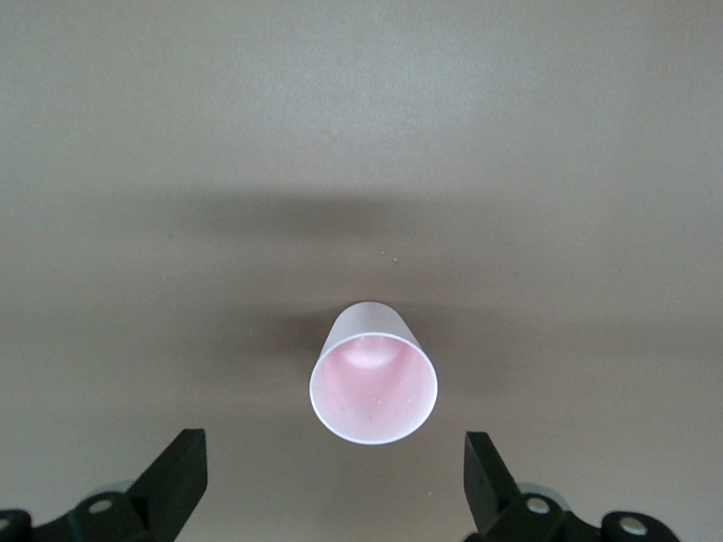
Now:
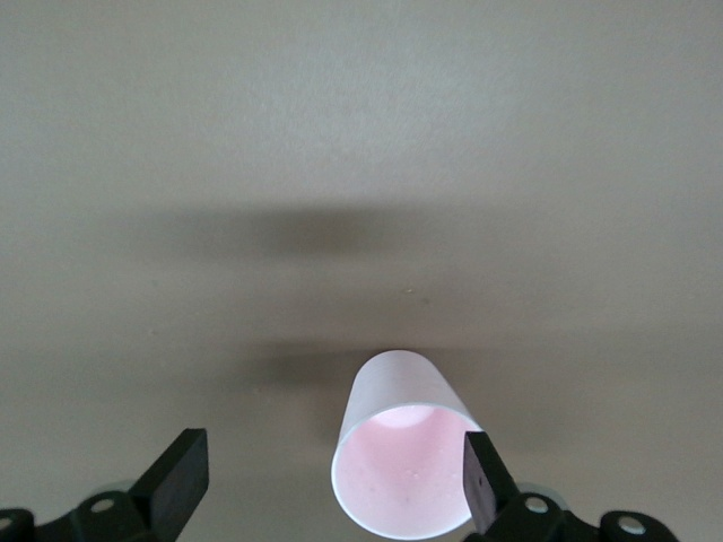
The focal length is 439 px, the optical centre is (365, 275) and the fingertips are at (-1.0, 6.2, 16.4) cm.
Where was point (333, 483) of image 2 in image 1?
[310, 395]
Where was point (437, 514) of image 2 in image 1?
[393, 428]
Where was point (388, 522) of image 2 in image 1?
[352, 431]
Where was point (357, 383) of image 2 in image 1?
[335, 326]
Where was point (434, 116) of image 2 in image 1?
[408, 108]
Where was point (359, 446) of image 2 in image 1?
[333, 375]
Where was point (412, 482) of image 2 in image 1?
[375, 406]
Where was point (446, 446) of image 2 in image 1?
[406, 380]
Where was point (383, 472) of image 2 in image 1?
[352, 397]
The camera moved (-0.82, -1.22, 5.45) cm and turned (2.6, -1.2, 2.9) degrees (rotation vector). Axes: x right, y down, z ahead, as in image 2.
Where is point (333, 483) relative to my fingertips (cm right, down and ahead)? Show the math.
Same point in image 1: (310, 395)
Lens distortion: small
Corrected for the turn = (310, 395) rotated by (-2.6, 1.2, -2.9) degrees = (325, 419)
Disparity in y = 419 - 483 = -64 px
Pixels from centre = 419 - 275 = 144 px
Depth = (focal length * move down - pixels from centre * move ahead) / disparity = (439 * (-1.22) - 144 * 5.45) / (-64) = (-535.58 - 784.8) / (-64) = -1320.38 / (-64) = 20.6 cm
Right of the camera = (x - centre x) * depth / focal length = (333 - 365) * 20.6 / 439 = -1.5 cm
Down from the camera = (y - centre y) * depth / focal length = (483 - 275) * 20.6 / 439 = 9.8 cm
Offset = (right, down, depth) - fingertips = (-1.5, 9.8, 20.6) - (-1.0, 6.2, 16.4) = (-0.5, 3.6, 4.2) cm
Would closing now pinch that exact spot? no
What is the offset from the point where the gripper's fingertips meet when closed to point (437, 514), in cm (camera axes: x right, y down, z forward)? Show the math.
Same point in image 1: (393, 428)
Lens distortion: small
Corrected for the turn = (393, 428) rotated by (-2.6, 1.2, -2.9) degrees = (411, 449)
Disparity in y = 449 - 514 = -65 px
Pixels from centre = 449 - 275 = 174 px
Depth = (focal length * move down - pixels from centre * move ahead) / disparity = (439 * (-1.22) - 174 * 5.45) / (-65) = (-535.58 - 948.3) / (-65) = -1483.88 / (-65) = 22.8 cm
Right of the camera = (x - centre x) * depth / focal length = (437 - 365) * 22.8 / 439 = 3.7 cm
Down from the camera = (y - centre y) * depth / focal length = (514 - 275) * 22.8 / 439 = 12.4 cm
Offset = (right, down, depth) - fingertips = (3.7, 12.4, 22.8) - (-1.0, 6.2, 16.4) = (4.7, 6.2, 6.4) cm
Would closing now pinch that exact spot? no
